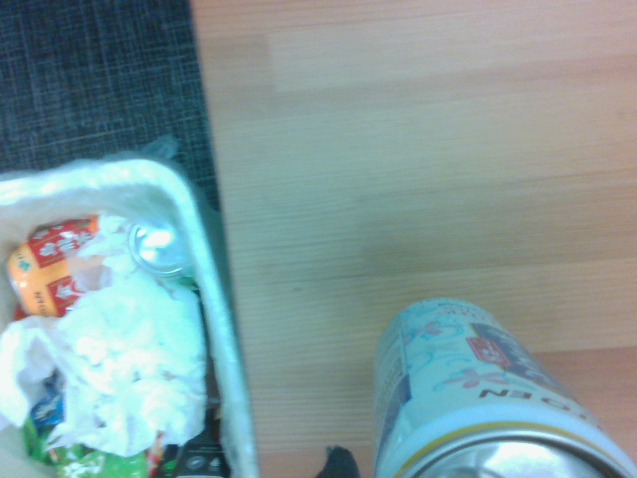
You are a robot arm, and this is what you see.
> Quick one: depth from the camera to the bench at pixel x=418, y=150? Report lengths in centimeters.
29.8 cm, roughly.
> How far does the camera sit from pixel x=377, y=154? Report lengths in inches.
Close to 11.8 in.
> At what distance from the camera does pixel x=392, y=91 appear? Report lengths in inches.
Approximately 11.8 in.
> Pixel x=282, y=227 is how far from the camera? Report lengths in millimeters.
Pixel x=282, y=227 sits about 302 mm away.
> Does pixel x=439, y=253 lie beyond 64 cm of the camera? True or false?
False.
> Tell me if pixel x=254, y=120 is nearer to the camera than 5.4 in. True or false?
False.
